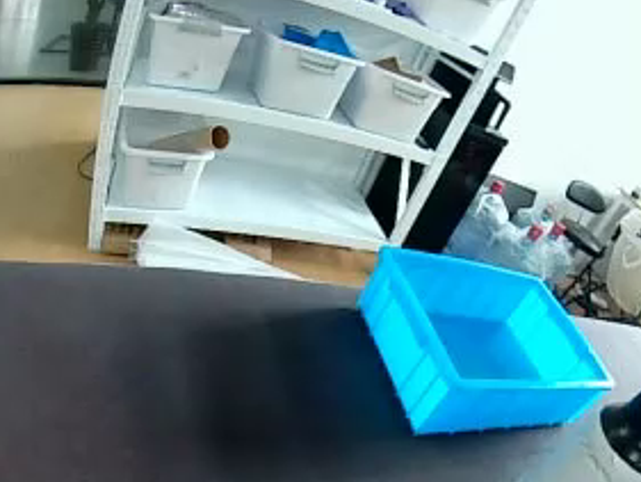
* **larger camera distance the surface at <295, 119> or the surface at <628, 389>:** the surface at <295, 119>
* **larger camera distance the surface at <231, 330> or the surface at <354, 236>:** the surface at <354, 236>
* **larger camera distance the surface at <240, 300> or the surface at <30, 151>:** the surface at <30, 151>
